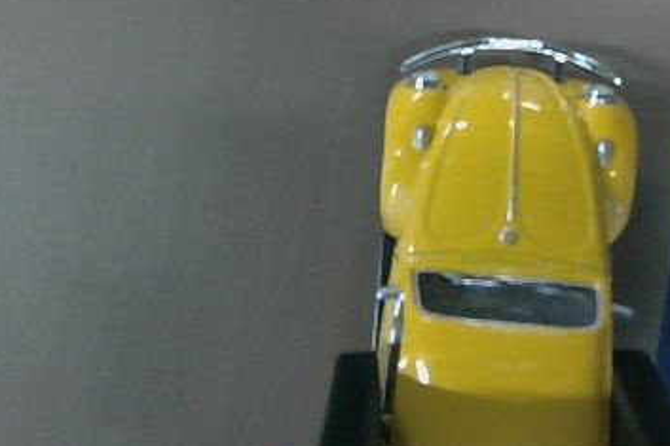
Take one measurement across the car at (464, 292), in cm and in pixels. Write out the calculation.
Real size: about 3.9 cm
Edges: (377, 289), (611, 299)
Size in pixels = sqrt((611 - 377)^2 + (299 - 289)^2) = 234 px
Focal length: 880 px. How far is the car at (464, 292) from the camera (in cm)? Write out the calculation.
Distance = focal length * real size / size in pixels = 880 * 3.9 / 234 = 14.7 cm
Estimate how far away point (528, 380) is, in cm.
13.6
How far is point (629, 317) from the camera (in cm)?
18.9
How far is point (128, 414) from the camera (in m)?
0.19
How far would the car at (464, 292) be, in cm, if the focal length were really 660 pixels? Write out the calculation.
Distance = focal length * real size / size in pixels = 660 * 3.9 / 234 = 11.0 cm
